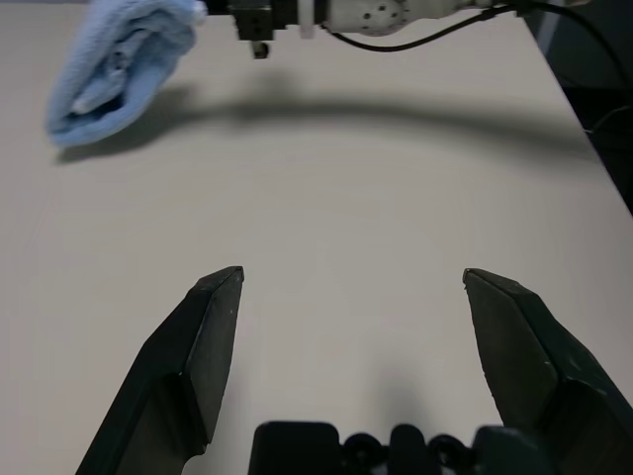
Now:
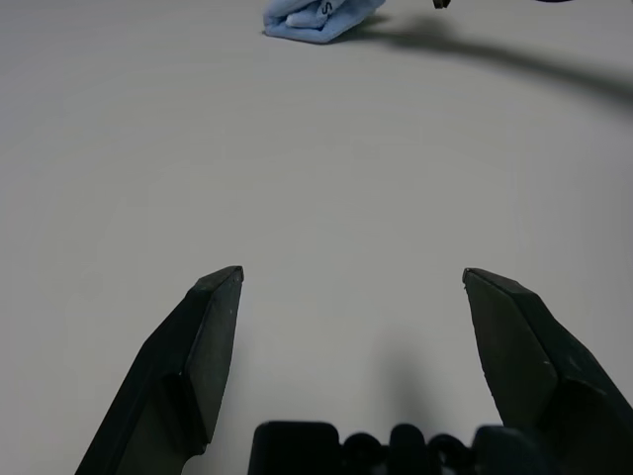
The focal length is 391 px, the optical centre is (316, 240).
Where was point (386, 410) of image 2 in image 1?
hidden
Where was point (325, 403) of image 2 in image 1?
hidden
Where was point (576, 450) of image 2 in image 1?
on the gripper
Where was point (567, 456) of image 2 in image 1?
on the gripper
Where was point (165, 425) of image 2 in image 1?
on the gripper
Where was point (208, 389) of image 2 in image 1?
on the gripper
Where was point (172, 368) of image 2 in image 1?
on the gripper
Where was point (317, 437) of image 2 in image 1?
on the gripper
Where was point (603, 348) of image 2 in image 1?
hidden
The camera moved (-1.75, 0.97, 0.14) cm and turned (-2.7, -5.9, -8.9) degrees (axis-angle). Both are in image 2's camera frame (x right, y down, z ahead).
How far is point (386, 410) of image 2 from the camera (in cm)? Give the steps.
Same point in image 1: hidden, so can't triangulate
Estimated depth ≈ 14.7 cm
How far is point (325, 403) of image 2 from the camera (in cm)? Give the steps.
Same point in image 1: hidden, so can't triangulate
Estimated depth ≈ 14.9 cm
